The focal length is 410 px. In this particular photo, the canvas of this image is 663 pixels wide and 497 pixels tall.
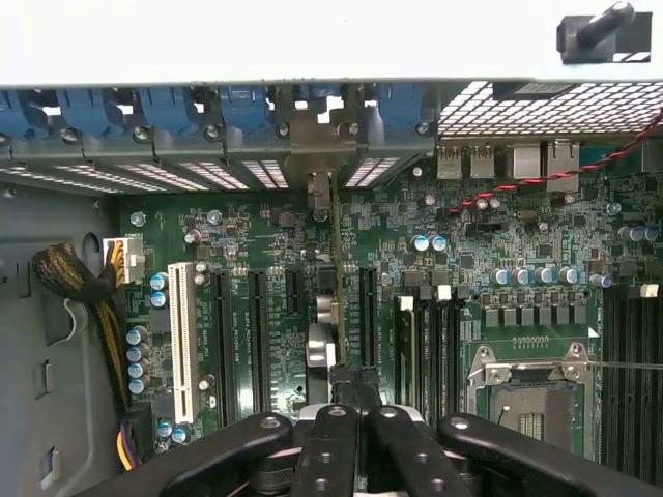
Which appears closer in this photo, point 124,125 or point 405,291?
point 124,125

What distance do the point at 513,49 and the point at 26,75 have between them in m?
0.092

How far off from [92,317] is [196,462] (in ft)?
0.501

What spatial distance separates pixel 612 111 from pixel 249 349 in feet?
0.668

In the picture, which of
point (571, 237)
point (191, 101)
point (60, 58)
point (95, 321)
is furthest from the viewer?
point (571, 237)

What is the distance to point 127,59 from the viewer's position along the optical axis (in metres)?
0.075

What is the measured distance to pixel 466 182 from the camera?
229 millimetres

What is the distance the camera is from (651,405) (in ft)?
0.788

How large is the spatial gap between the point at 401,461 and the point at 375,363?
14.8 cm

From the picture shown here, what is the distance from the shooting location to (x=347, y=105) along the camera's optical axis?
0.380 feet

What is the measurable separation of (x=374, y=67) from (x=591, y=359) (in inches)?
9.35

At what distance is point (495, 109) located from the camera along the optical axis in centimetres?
15.1

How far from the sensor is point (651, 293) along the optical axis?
21.9 centimetres

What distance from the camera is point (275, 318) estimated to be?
0.229 meters

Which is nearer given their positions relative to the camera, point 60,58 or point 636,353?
point 60,58

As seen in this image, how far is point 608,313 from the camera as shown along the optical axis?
0.772ft

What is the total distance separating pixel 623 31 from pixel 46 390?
22.4 cm

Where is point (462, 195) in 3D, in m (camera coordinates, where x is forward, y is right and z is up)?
(0.229, 0.074, 0.033)

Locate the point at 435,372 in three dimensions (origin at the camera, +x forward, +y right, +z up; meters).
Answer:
(0.232, 0.060, -0.068)

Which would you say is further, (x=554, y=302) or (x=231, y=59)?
(x=554, y=302)

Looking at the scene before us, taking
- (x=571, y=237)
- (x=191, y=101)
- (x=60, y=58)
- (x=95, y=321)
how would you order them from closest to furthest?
(x=60, y=58), (x=191, y=101), (x=95, y=321), (x=571, y=237)

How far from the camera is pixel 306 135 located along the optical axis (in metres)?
0.116

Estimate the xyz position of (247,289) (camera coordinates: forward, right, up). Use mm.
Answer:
(228, -46, -20)
